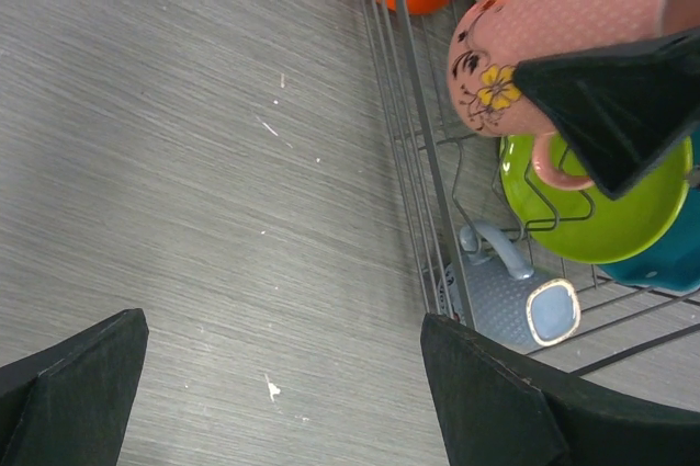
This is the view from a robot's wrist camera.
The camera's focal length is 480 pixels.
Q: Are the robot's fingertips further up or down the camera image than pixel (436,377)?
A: Up
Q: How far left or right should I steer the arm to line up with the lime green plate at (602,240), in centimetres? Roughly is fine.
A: Right: 23 cm
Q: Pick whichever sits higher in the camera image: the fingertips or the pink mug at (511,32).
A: The pink mug at (511,32)
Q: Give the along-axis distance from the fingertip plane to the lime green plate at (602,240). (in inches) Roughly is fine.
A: 6 in
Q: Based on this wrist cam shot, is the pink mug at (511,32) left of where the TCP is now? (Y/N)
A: N
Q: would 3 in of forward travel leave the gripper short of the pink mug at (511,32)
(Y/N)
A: Y
